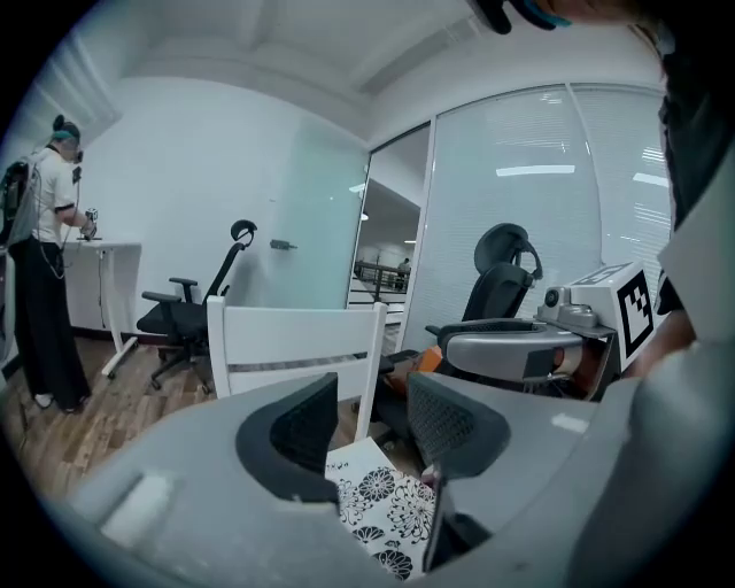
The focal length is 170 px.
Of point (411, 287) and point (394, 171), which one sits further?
point (394, 171)

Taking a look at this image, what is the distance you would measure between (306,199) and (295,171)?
0.998 feet

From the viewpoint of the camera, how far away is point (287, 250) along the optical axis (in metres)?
1.599

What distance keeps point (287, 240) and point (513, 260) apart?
1739 millimetres

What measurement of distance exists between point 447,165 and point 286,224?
4.917ft

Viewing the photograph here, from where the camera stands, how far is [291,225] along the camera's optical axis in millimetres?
1565

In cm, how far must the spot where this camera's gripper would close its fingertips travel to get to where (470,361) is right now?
6.7

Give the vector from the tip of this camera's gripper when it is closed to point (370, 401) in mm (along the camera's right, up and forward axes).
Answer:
(-7, -264, 335)

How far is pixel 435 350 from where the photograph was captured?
1.756 feet

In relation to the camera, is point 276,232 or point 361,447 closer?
point 361,447

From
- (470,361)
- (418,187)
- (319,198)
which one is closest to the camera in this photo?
(470,361)

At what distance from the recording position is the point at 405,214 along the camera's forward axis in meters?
3.203

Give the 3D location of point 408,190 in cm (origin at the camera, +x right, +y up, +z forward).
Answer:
(63.3, 166.1, 260.2)

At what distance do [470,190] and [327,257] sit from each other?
4.826 ft

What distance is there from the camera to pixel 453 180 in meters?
1.051

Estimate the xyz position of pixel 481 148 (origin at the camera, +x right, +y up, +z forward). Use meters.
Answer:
(0.767, 0.974, 0.866)

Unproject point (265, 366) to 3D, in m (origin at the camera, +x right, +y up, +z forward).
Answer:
(-0.208, -0.153, 0.299)

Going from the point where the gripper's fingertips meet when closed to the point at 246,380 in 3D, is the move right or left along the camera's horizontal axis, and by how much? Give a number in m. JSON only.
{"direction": "left", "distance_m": 0.241}

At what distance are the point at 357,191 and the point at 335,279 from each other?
108.0 centimetres

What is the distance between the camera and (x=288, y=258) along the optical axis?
162.0 centimetres

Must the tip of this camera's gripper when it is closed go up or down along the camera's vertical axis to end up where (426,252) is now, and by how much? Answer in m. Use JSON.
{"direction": "up", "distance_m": 0.332}

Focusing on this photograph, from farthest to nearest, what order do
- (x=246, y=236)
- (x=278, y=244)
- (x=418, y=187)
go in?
(x=418, y=187) > (x=278, y=244) > (x=246, y=236)

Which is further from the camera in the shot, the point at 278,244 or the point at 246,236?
the point at 278,244

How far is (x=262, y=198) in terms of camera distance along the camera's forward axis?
53.18 inches

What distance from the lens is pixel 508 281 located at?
35.8cm

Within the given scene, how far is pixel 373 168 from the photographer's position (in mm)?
2060

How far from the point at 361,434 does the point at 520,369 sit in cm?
55.7
